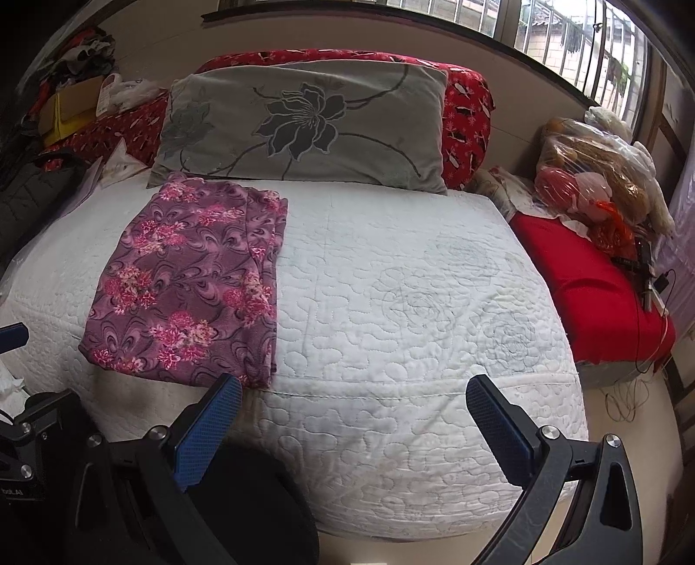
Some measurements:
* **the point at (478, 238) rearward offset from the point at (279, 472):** 225 mm
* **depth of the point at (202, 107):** 389 mm
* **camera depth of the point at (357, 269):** 314 mm
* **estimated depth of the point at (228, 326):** 221 mm
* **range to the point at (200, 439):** 69 mm
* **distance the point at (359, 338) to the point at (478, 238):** 295 mm
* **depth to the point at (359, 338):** 246 mm
